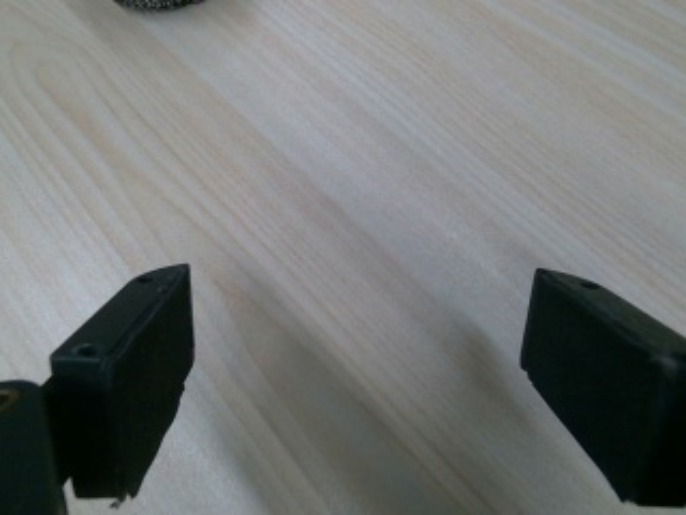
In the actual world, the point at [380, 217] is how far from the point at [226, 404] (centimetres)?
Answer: 6.5 centimetres
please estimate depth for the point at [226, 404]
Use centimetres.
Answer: 11.8 centimetres
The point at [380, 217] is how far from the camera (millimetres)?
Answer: 131 millimetres
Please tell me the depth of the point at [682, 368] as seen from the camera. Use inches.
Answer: 2.5 inches
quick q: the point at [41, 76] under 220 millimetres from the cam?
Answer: yes
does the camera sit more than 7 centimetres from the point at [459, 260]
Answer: yes
